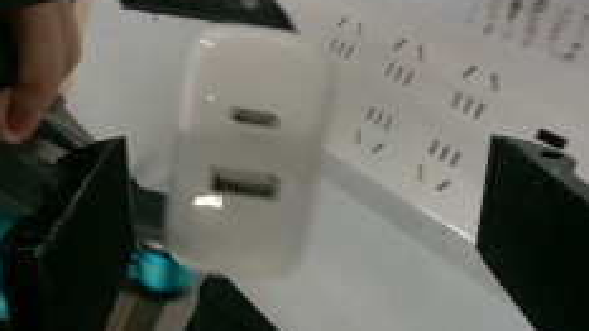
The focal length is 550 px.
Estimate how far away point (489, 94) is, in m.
0.252
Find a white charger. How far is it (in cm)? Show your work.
Position in the image: (259, 72)
Edges: (231, 273), (266, 27)
Apparent size = √((266 − 231)² + (273 − 27)²) = 248 px
True size ≈ 5.9 cm
Depth = focal length × true size ÷ apparent size = 550 × 5.9 ÷ 248 = 13.1 cm
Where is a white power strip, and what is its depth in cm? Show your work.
Position in the image: (441, 87)
Edges: (419, 211), (484, 36)
Apparent size = √((484 − 419)² + (211 − 36)²) = 187 px
True size ≈ 8.9 cm
Depth = focal length × true size ÷ apparent size = 550 × 8.9 ÷ 187 = 26.2 cm
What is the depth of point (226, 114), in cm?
12.5
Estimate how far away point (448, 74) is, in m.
0.267
